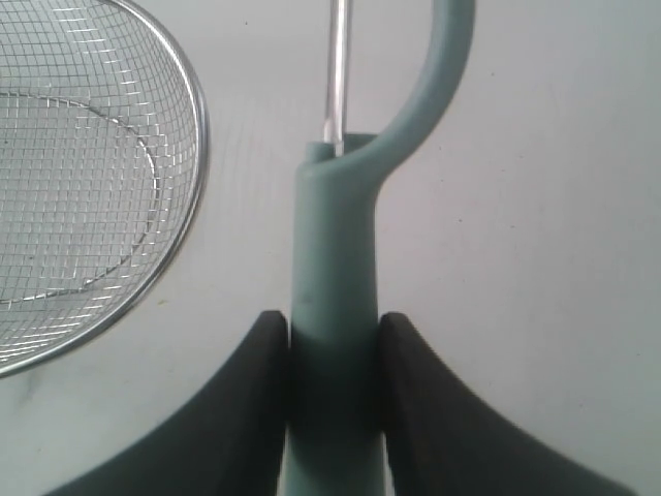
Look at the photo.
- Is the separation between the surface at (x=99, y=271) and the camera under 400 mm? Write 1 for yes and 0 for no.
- 1
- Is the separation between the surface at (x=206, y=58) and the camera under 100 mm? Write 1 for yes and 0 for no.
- 0
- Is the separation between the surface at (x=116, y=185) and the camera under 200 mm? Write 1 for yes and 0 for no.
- 0
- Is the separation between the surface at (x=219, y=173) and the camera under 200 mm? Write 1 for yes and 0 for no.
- 0
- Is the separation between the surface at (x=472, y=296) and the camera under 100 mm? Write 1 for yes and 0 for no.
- 0
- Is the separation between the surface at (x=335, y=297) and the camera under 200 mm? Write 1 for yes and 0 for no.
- 1
